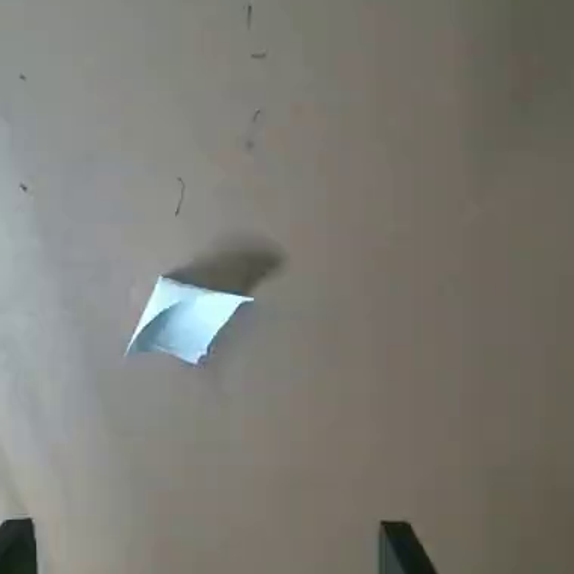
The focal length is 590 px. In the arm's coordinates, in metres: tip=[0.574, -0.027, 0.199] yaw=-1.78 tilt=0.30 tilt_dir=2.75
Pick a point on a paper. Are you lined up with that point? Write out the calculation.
Paper: at (185, 320)
Where the gripper would land: (247, 282)
Offset right in the picture ~ -0.037 m
Offset up in the picture ~ -0.023 m
Picture right, in the arm's axes = (cos(yaw), sin(yaw)) = (cos(-1.78), sin(-1.78)) = (-0.208, -0.978)
Picture up, in the arm's axes = (-sin(yaw), cos(yaw)) = (0.978, -0.208)
Move = offset right * picture right + offset up * picture up = -0.037 * (-0.208, -0.978) + (-0.023) * (0.978, -0.208) = (-0.015, 0.041) m
New position = tip + move = (0.574, -0.027) + (-0.015, 0.041) = (0.559, 0.014) m
Distance to move = sqrt((-0.015)**2 + 0.041**2) = 0.044 m
Lined up (within 0.02 m)? 0.044 >= 0.02, so no
